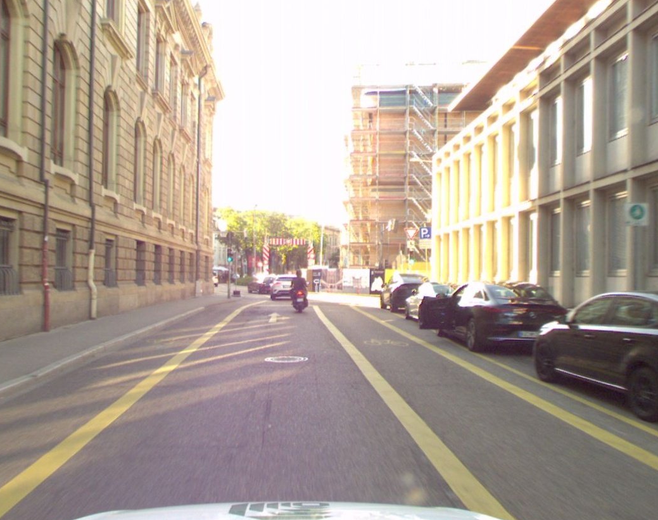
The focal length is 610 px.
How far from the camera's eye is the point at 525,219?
78.8ft

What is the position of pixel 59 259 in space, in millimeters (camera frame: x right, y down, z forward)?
(-7296, -15, 15878)

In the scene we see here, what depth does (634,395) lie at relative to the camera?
736 cm

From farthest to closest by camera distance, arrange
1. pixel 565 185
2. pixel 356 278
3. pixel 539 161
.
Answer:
pixel 356 278 → pixel 539 161 → pixel 565 185

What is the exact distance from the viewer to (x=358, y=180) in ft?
192

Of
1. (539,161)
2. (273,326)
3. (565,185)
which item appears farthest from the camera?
(539,161)

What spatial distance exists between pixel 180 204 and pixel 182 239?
206 centimetres

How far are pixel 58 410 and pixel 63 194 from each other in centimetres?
1049

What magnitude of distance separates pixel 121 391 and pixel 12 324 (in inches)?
228

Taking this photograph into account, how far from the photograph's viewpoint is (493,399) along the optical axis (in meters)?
7.93

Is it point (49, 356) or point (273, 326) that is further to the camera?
point (273, 326)

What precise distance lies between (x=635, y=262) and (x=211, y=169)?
107 ft

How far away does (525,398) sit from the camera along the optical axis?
8036 millimetres

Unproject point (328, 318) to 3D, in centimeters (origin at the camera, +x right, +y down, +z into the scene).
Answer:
(-15, 202, 2149)

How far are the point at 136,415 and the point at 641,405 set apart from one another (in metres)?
5.65

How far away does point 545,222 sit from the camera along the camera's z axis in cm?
2207

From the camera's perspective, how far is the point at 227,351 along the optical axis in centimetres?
1223

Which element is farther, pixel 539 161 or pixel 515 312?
pixel 539 161

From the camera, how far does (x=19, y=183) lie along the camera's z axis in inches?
513

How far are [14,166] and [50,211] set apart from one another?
1.79 m

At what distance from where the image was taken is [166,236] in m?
28.8

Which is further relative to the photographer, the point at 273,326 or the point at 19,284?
the point at 273,326

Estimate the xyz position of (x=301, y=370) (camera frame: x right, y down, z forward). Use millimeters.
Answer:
(-500, 1730, 9726)
